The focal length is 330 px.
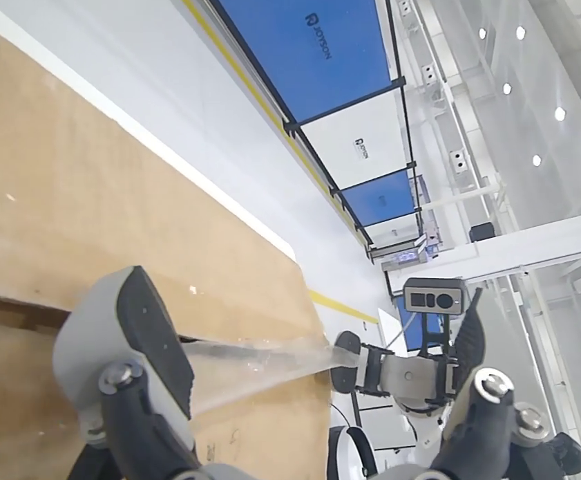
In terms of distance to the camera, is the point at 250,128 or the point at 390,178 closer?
the point at 250,128

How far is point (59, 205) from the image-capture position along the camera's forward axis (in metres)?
0.139

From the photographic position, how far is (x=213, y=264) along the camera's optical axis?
22.9 cm

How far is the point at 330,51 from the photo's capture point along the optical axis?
240.3cm

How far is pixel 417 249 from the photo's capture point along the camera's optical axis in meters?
5.327

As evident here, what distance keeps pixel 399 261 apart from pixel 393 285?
1.413 ft

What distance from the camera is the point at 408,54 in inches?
227.49

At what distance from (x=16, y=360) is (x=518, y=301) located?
7434 millimetres

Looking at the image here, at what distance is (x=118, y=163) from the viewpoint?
178 mm

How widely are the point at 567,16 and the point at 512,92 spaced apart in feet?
4.784

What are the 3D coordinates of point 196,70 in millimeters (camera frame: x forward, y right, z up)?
(1842, -493, 884)

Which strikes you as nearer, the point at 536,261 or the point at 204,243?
the point at 204,243

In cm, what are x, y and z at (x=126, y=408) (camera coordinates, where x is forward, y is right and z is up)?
(7.0, -3.6, -3.7)

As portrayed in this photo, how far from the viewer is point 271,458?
0.797 feet

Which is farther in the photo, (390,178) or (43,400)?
(390,178)

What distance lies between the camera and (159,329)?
102mm

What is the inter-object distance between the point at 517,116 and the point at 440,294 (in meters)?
6.879

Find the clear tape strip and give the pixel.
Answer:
(256, 362)
